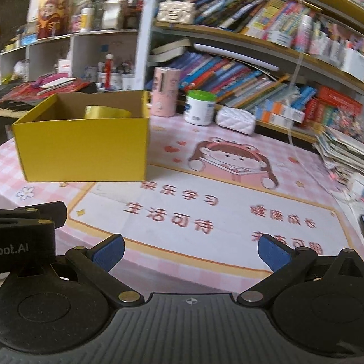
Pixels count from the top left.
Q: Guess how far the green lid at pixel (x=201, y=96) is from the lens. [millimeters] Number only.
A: 599
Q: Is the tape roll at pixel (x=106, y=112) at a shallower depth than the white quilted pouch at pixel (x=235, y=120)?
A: Yes
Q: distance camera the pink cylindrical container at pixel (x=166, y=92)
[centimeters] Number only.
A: 63.0
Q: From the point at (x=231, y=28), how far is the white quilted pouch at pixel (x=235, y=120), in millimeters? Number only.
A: 371
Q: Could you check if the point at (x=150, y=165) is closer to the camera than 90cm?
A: Yes
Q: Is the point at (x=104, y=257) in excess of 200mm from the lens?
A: No
